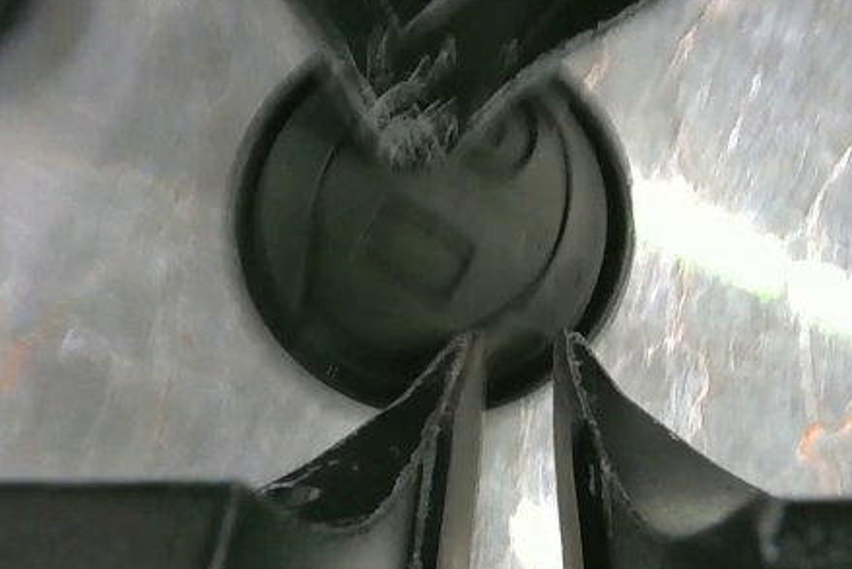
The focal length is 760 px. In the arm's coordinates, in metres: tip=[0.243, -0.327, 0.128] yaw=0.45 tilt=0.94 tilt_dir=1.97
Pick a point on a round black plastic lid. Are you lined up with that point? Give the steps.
Round black plastic lid: pixel (371, 263)
Going straight down, the gripper lands at: (512, 350)
Gap right in the image ≈ -0.028 m
Gap up in the image ≈ 0.018 m
Image right, in the arm's axes = (cos(yaw), sin(yaw)) = (cos(0.45), sin(0.45)) = (0.900, 0.435)
Image up, in the arm's axes = (-sin(yaw), cos(yaw)) = (-0.435, 0.900)
Move = gap right × image right + gap up × image up = -0.028 × (0.900, 0.435) + 0.018 × (-0.435, 0.900) = (-0.033, 0.004) m
Target = tip + move = (0.243, -0.327) + (-0.033, 0.004) = (0.210, -0.323) m
Length of the move = √((-0.033)² + 0.004²) = 0.033 m
Lined up (within 0.02 m)? 0.033 ≥ 0.02, so no
